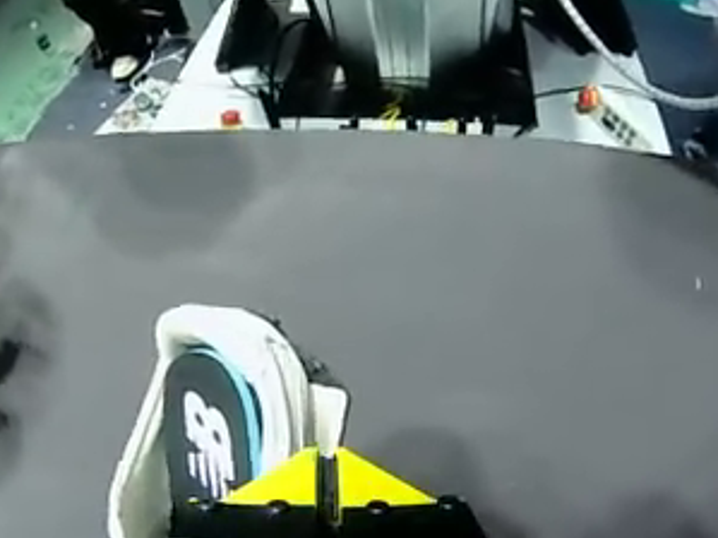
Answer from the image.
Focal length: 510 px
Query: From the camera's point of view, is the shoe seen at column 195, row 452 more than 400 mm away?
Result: No.
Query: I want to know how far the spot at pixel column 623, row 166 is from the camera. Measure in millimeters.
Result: 361 mm.
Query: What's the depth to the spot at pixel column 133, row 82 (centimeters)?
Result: 171.4 cm.
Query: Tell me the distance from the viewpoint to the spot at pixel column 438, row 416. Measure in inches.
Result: 11.3 in.
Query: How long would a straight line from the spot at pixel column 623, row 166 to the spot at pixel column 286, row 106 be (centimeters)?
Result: 55.4 cm.
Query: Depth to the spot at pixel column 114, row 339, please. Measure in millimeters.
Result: 338 mm.
